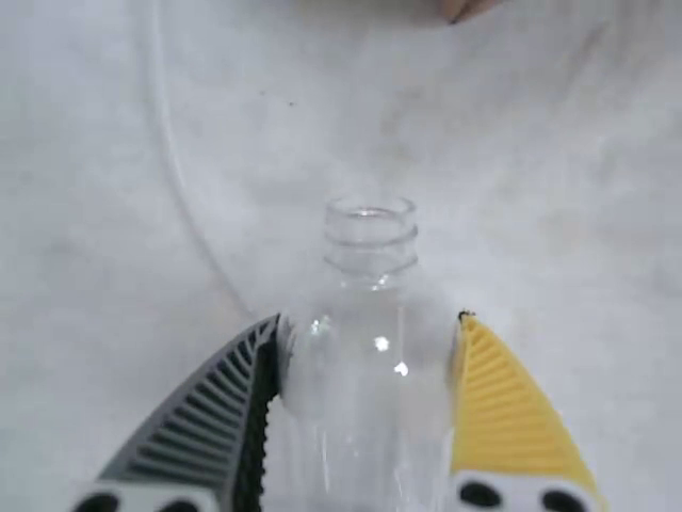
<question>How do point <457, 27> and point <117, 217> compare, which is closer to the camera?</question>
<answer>Point <457, 27> is nearer the lens.</answer>
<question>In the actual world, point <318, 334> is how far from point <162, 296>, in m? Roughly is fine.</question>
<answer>That's roughly 0.05 m.</answer>
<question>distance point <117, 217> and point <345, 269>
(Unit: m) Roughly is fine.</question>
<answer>The distance is about 0.07 m.</answer>
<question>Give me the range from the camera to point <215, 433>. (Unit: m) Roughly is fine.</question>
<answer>Looks like 0.09 m.</answer>
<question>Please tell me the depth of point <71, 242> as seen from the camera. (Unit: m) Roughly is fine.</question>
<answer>0.14 m or so.</answer>
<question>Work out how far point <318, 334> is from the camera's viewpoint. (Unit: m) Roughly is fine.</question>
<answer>Depth: 0.12 m.</answer>
